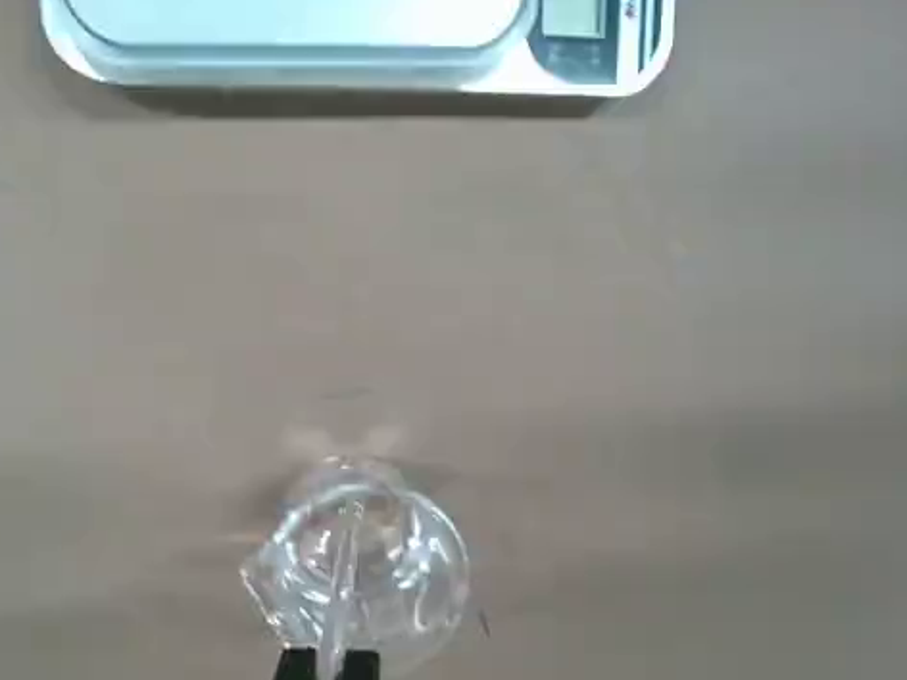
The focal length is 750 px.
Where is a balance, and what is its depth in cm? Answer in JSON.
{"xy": [508, 35], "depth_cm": 22.9}
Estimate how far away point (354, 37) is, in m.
0.225
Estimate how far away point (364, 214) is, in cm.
26.7
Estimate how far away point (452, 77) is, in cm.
24.0
